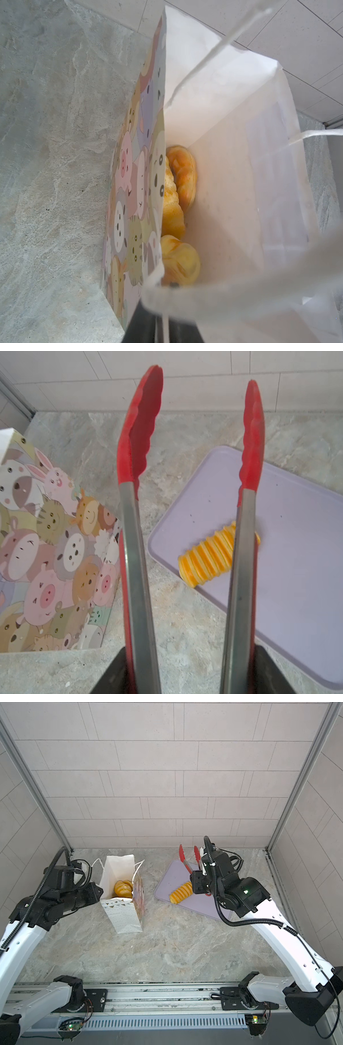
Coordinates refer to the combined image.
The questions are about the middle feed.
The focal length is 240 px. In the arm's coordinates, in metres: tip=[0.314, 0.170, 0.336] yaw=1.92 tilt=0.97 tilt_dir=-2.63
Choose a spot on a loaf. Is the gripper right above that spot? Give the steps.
Loaf: at (208, 559)
Spot straight below the gripper: (235, 658)
Gap right in the image ≈ -0.028 m
Gap up in the image ≈ 0.134 m
Image right, in the arm's axes = (cos(yaw), sin(yaw)) = (cos(1.92), sin(1.92)) = (-0.342, 0.940)
Image up, in the arm's axes = (-sin(yaw), cos(yaw)) = (-0.940, -0.342)
Move = gap right × image right + gap up × image up = -0.028 × (-0.342, 0.940) + 0.134 × (-0.940, -0.342) = (-0.116, -0.072) m
New position = tip + move = (0.314, 0.170) + (-0.116, -0.072) = (0.198, 0.098) m
Distance to move = √((-0.116)² + (-0.072)²) = 0.137 m
Lined up (within 0.02 m)? 0.137 ≥ 0.02, so no
